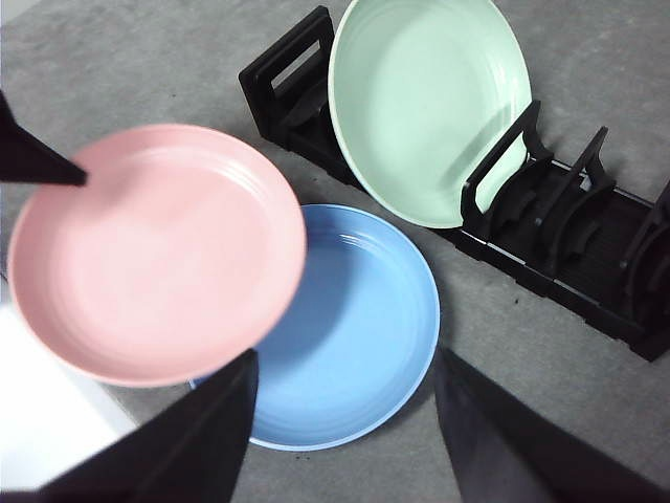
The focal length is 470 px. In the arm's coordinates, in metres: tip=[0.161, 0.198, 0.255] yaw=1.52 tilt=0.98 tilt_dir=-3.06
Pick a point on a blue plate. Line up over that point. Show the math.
Blue plate: at (348, 355)
Where the gripper would land: (408, 491)
Gap right in the picture: about -0.039 m
Gap up in the picture: about 0.092 m
Picture right, in the arm's axes = (cos(yaw), sin(yaw)) = (cos(1.52), sin(1.52)) = (0.051, 0.999)
Picture up, in the arm's axes = (-sin(yaw), cos(yaw)) = (-0.999, 0.051)
Move = gap right * picture right + gap up * picture up = -0.039 * (0.051, 0.999) + 0.092 * (-0.999, 0.051) = (-0.094, -0.034) m
Goal = tip + move = (0.161, 0.198) + (-0.094, -0.034) = (0.067, 0.164) m
Length of the move = sqrt((-0.094)^2 + (-0.034)^2) = 0.100 m
Lined up before the move (within 0.02 m)? 0.100 >= 0.02, so no
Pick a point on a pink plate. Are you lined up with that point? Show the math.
Pink plate: at (152, 271)
Where the gripper would land: (408, 491)
Gap right in the picture: about -0.168 m
Gap up in the picture: about 0.133 m
Picture right, in the arm's axes = (cos(yaw), sin(yaw)) = (cos(1.52), sin(1.52)) = (0.051, 0.999)
Picture up, in the arm's axes = (-sin(yaw), cos(yaw)) = (-0.999, 0.051)
Move = gap right * picture right + gap up * picture up = -0.168 * (0.051, 0.999) + 0.133 * (-0.999, 0.051) = (-0.141, -0.161) m
Goal = tip + move = (0.161, 0.198) + (-0.141, -0.161) = (0.020, 0.037) m
Length of the move = sqrt((-0.141)^2 + (-0.161)^2) = 0.214 m
Lined up (within 0.02 m)? 0.214 >= 0.02, so no
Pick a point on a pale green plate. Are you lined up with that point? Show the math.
Pale green plate: at (429, 84)
Where the gripper would land: (408, 491)
Gap right in the picture: about 0.044 m
Gap up in the picture: about 0.290 m
Picture right, in the arm's axes = (cos(yaw), sin(yaw)) = (cos(1.52), sin(1.52)) = (0.051, 0.999)
Picture up, in the arm's axes = (-sin(yaw), cos(yaw)) = (-0.999, 0.051)
Move = gap right * picture right + gap up * picture up = 0.044 * (0.051, 0.999) + 0.290 * (-0.999, 0.051) = (-0.287, 0.059) m
Goal = tip + move = (0.161, 0.198) + (-0.287, 0.059) = (-0.126, 0.257) m
Length of the move = sqrt((-0.287)^2 + 0.059^2) = 0.293 m
Lined up (within 0.02 m)? 0.293 >= 0.02, so no
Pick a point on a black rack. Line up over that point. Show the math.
Black rack: at (584, 243)
Where the gripper would land: (408, 491)
Gap right in the picture: about 0.151 m
Gap up in the picture: about 0.170 m
Picture right, in the arm's axes = (cos(yaw), sin(yaw)) = (cos(1.52), sin(1.52)) = (0.051, 0.999)
Picture up, in the arm's axes = (-sin(yaw), cos(yaw)) = (-0.999, 0.051)
Move = gap right * picture right + gap up * picture up = 0.151 * (0.051, 0.999) + 0.170 * (-0.999, 0.051) = (-0.162, 0.160) m
Goal = tip + move = (0.161, 0.198) + (-0.162, 0.160) = (-0.001, 0.358) m
Length of the move = sqrt((-0.162)^2 + 0.160^2) = 0.228 m
Lined up before the move (within 0.02 m)? 0.228 >= 0.02, so no
